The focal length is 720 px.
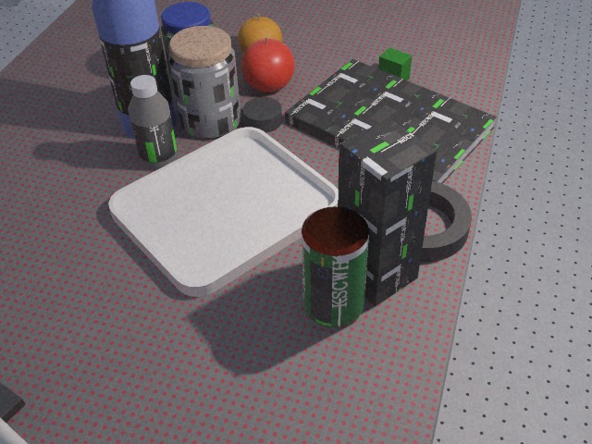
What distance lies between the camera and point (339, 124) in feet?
3.204

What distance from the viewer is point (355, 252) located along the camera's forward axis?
0.685m

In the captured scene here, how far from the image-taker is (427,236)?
821 millimetres

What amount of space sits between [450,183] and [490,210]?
0.953 m

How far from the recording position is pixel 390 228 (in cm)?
70.5

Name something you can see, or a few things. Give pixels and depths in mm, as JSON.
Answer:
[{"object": "tray", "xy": [221, 209], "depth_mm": 890}, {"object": "block", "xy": [396, 63], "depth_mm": 1041}, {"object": "can", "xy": [334, 265], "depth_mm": 689}, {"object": "jar", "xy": [204, 81], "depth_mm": 919}]

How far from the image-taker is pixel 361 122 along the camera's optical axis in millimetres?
978

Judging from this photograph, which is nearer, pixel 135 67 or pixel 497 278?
pixel 135 67

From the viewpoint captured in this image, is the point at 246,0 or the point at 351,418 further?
the point at 246,0

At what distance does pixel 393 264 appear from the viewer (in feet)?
2.466

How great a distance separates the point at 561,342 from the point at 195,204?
0.986 m

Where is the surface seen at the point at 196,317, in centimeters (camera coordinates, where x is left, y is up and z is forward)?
(10.7, -10.3, 77.9)

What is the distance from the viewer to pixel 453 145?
0.939 m

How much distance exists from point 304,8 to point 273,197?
472 millimetres

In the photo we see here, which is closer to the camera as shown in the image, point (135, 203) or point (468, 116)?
point (135, 203)

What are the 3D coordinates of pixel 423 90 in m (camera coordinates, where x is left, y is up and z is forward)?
(-0.182, 0.189, 1.027)

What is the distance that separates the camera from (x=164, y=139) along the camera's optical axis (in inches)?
36.09

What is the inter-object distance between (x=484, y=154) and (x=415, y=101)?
127 mm
